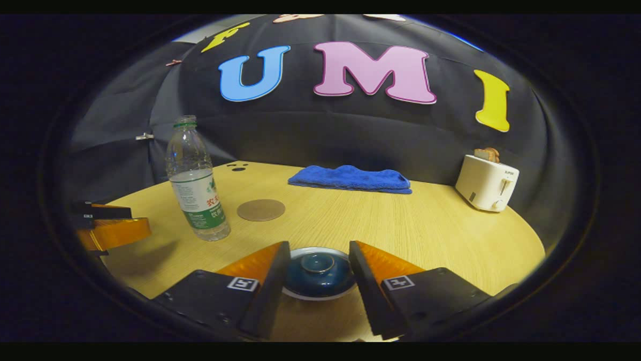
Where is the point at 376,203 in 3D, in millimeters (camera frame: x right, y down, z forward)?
(130, 61, 377)

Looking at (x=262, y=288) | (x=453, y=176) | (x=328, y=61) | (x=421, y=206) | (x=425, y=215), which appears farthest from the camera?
(x=453, y=176)

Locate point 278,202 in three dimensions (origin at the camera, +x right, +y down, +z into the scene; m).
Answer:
(-0.094, 0.055, 0.372)

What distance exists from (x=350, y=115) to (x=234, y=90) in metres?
0.455

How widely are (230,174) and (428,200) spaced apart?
641mm

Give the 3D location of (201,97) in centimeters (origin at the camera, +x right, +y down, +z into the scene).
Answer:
(-54.4, -43.7, 55.1)

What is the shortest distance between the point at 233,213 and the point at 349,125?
431mm

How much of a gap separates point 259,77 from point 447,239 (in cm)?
73.7

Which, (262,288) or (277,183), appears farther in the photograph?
(277,183)

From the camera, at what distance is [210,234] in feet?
0.698

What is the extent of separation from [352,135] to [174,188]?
1.626 ft

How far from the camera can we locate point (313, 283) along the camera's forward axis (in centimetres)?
11.4

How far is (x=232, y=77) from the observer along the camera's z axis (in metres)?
0.484

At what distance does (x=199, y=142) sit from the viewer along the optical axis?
0.170 m

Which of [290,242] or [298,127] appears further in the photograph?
[298,127]

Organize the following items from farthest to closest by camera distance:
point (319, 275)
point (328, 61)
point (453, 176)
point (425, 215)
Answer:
1. point (453, 176)
2. point (328, 61)
3. point (425, 215)
4. point (319, 275)

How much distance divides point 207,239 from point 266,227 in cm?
10.8

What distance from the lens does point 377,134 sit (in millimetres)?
495

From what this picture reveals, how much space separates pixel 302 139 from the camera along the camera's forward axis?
1.887 feet

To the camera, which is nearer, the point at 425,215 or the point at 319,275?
the point at 319,275

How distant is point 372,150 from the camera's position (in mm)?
528

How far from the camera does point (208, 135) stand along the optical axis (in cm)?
65.7

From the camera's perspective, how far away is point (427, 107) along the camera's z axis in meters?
0.401
